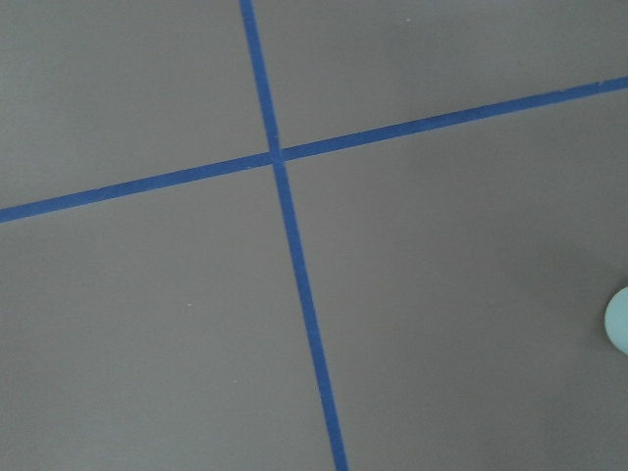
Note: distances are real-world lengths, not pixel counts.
[INFO] point x=313, y=252 to point x=287, y=62 straight line: 15 cm
[INFO] camera-to-point x=19, y=215 distance: 35 cm
[INFO] distance point x=19, y=215 to point x=268, y=259: 19 cm
[INFO] range point x=360, y=234 to point x=94, y=66: 24 cm
